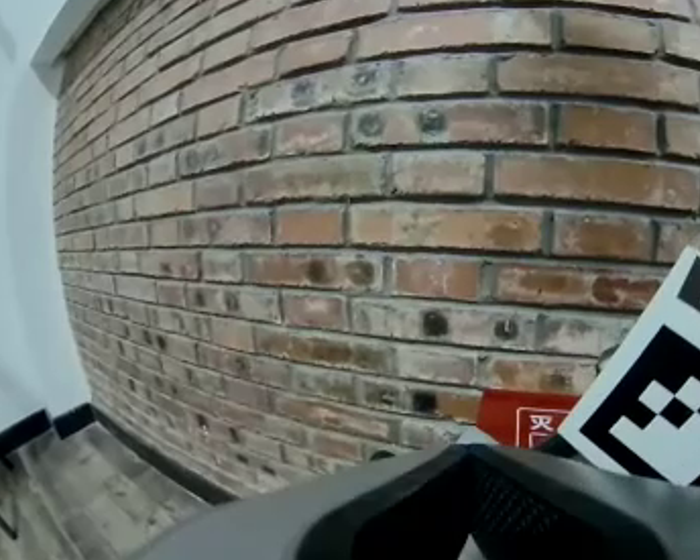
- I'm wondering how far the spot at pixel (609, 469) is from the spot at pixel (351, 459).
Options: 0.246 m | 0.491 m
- 0.491 m
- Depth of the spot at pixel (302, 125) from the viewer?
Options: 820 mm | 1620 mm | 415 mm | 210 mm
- 415 mm
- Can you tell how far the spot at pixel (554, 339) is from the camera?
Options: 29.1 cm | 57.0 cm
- 29.1 cm
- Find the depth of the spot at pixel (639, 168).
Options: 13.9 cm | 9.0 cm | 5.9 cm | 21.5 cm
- 21.5 cm
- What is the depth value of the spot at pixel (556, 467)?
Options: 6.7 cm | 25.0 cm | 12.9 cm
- 6.7 cm
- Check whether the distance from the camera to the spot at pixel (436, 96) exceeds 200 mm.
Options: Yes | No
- Yes
